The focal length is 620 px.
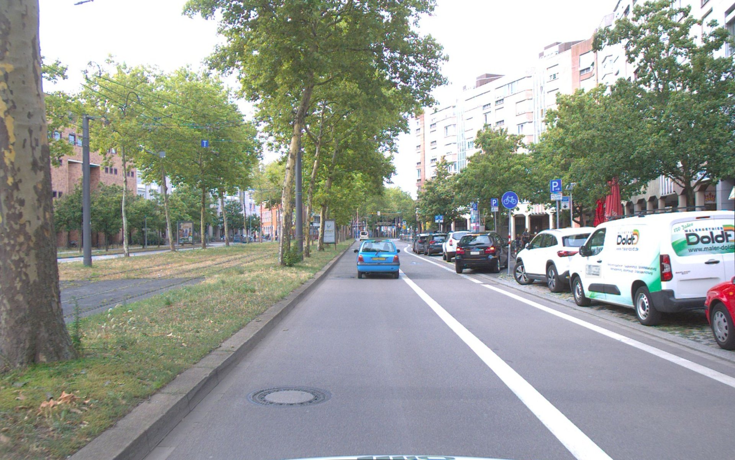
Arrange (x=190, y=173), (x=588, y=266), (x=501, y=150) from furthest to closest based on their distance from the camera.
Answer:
(x=190, y=173)
(x=501, y=150)
(x=588, y=266)

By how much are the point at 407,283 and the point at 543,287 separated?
4.57 metres

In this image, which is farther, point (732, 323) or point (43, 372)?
point (732, 323)

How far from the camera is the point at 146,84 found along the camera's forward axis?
1650 inches

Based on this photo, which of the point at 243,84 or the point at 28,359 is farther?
the point at 243,84

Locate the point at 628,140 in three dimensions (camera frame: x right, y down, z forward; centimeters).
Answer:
(832, -265, 2014)

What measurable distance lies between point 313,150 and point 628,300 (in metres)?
33.9

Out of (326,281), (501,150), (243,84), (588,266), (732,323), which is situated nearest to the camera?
(732,323)

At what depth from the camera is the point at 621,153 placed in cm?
2190

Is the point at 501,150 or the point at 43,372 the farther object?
the point at 501,150

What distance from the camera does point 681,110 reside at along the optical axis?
64.0 ft

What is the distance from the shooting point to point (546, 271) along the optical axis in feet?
56.5

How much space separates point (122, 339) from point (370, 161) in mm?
51299

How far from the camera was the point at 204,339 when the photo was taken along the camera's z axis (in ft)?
25.2

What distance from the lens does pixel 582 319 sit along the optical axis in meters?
11.3

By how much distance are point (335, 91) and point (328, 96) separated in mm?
871

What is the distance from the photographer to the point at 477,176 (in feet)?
121

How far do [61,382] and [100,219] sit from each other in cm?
6189

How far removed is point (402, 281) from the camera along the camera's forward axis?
21.1m

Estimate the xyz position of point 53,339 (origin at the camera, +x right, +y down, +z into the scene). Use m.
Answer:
(-2.98, 1.00, 5.76)

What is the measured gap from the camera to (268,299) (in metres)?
12.9

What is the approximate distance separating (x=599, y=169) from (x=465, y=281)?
6.09m

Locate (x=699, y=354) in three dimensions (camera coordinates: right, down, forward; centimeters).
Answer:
(422, 158, 801)
